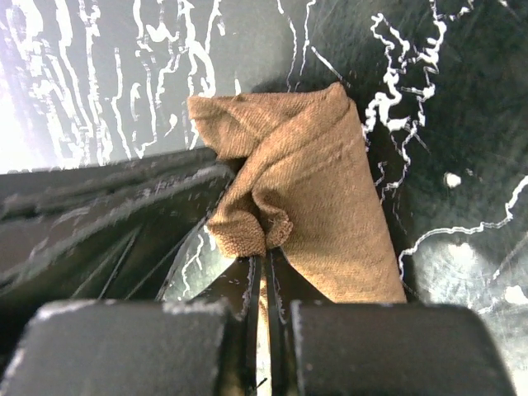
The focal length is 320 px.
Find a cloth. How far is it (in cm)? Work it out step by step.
Position in the image: (301, 195)
Edge pixels: (215, 212), (374, 186)
Size in the image = sqrt((374 - 215)^2 + (212 - 186)^2) = 161 px
True size: about 6.0 cm
Distance from the camera = focal length * true size / size in the image = 320 * 6.0 / 161 = 11.9 cm
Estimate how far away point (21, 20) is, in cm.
26.8
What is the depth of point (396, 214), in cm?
13.3
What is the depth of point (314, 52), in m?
0.126
